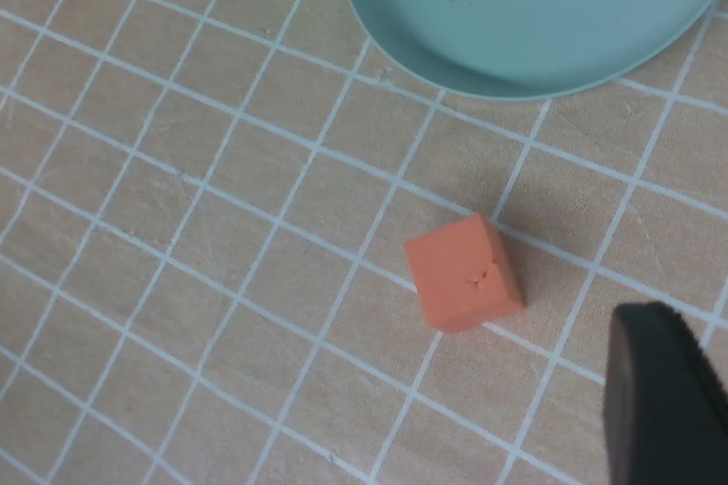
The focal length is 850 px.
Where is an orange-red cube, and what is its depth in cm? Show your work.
Pixel: (465, 279)
Edges: (418, 290), (507, 260)
Apparent span = √((507 - 418)² + (290 - 260)²) = 94 px
Real span ≈ 3.7 cm
Distance from the camera = focal length · real span / apparent span = 850 · 3.7 / 94 = 33.5 cm
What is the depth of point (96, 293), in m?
0.426
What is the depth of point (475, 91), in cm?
37.3
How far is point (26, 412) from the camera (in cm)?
42.0
